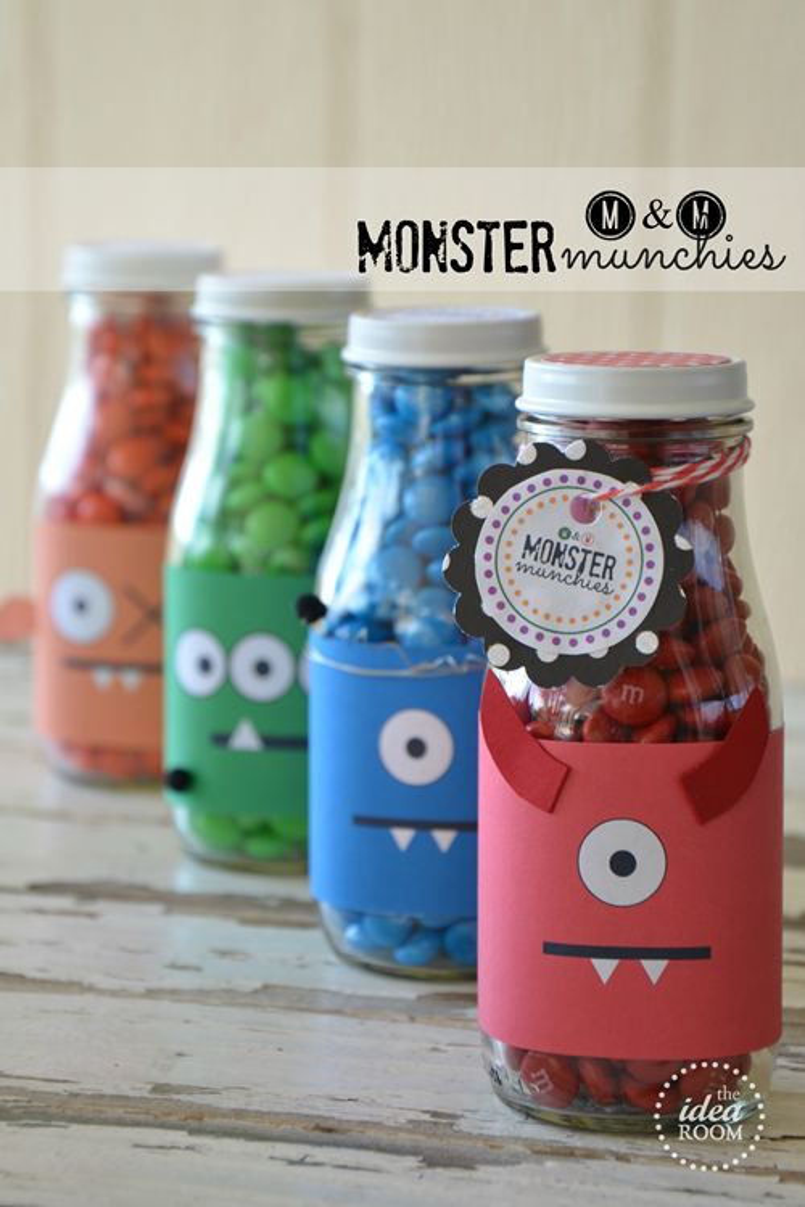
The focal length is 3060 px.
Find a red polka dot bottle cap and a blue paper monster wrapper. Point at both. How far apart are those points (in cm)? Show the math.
Red polka dot bottle cap: pixel (635, 385), depth: about 56.4 cm
Blue paper monster wrapper: pixel (393, 778), depth: about 65.5 cm
Gap across the image: about 9.0 cm
Depth gap = 65.5 - 56.4 = 9.1 cm
Distance = sqrt(gap across the image^2 + depth gap^2) = sqrt(9.0^2 + 9.1^2) = 12.8 cm
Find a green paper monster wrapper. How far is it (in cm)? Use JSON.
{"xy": [235, 702], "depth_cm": 72.8}
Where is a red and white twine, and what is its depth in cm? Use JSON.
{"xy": [685, 473], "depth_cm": 56.9}
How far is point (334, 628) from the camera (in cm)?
66.2
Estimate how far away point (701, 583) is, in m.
0.573
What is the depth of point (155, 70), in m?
0.941
